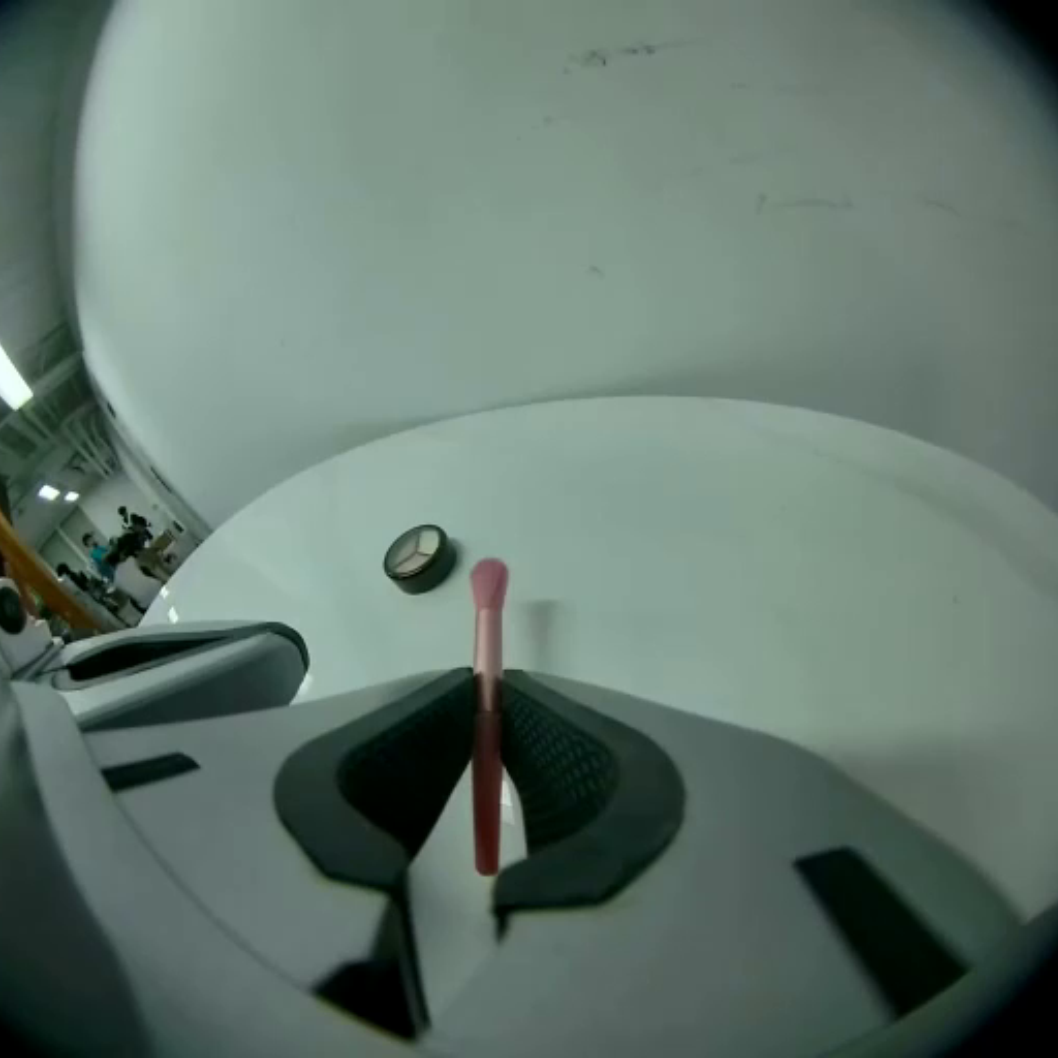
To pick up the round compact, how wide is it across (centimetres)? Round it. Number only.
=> 5
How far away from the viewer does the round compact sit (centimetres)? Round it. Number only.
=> 20
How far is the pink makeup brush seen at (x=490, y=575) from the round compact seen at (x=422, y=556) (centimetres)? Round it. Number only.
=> 8
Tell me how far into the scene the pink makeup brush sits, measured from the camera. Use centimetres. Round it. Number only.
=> 14
